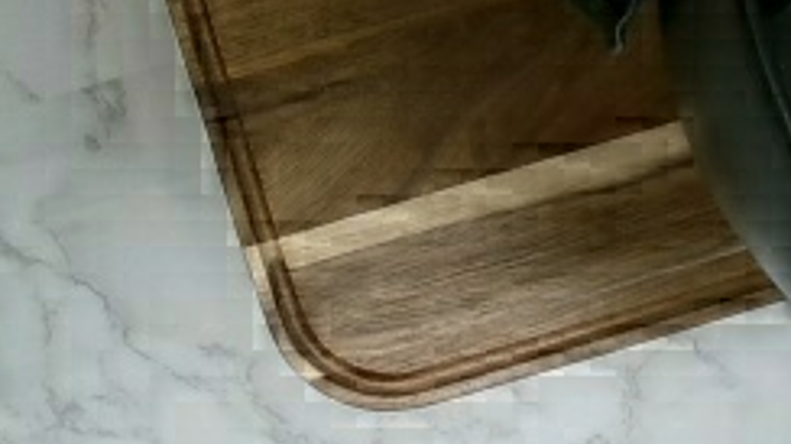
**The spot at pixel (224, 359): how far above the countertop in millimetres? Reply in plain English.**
Its height is 0 mm.

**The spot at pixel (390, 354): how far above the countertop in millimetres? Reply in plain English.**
Its height is 17 mm.

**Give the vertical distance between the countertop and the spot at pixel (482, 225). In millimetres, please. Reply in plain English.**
It's 15 mm up.

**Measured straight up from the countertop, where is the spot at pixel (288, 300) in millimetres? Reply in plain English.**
It's 16 mm up.

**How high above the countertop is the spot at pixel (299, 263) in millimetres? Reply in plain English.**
Its height is 16 mm.

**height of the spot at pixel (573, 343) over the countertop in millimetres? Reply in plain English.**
Its height is 17 mm.

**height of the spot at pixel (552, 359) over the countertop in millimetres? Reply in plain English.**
Its height is 17 mm.

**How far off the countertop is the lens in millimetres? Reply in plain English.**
It's 452 mm up.

